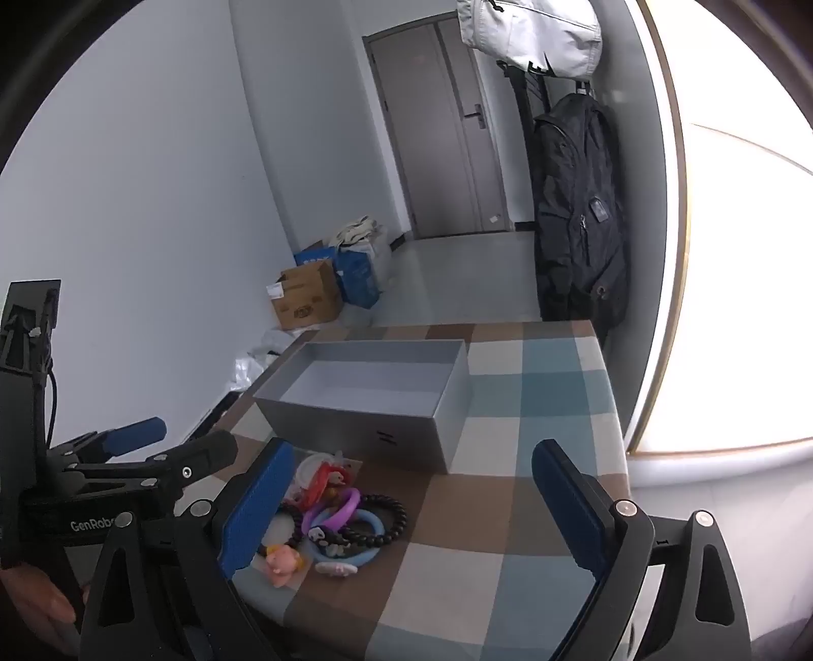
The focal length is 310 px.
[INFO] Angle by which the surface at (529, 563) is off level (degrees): 0
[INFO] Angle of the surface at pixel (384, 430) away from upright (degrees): 1
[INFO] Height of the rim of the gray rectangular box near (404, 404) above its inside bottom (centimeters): 6
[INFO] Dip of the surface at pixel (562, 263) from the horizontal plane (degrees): 85
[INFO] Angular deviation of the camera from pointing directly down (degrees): 62
